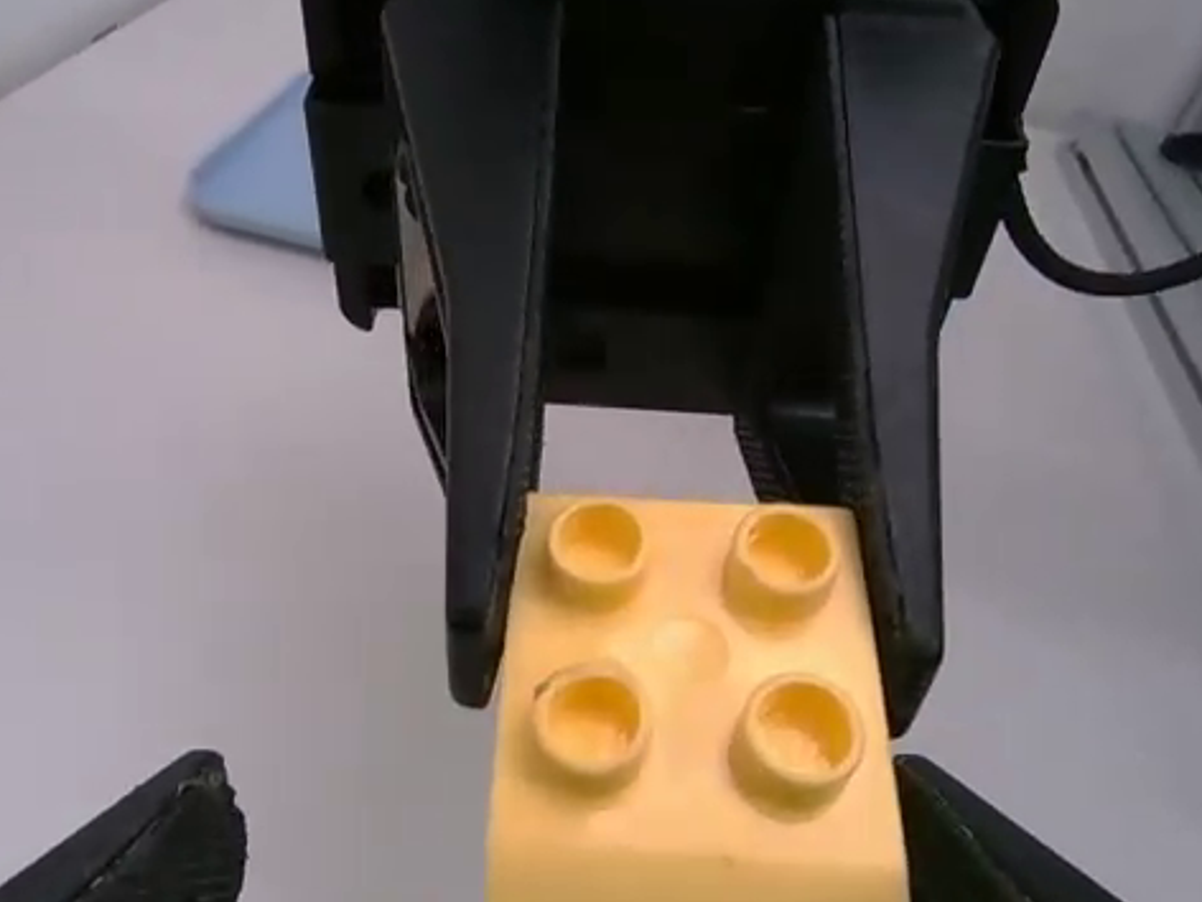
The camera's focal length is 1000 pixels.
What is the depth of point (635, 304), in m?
0.150
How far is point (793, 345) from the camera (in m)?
0.130
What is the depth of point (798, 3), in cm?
12.0
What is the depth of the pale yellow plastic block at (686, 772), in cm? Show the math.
Actual size ≈ 3.0 cm
Edges: (492, 772), (892, 772)
Size in pixels = 892 - 492 = 400 px
Distance from the camera = focal length * actual size / size in pixels = 1000 * 3.0 / 400 = 7.5 cm
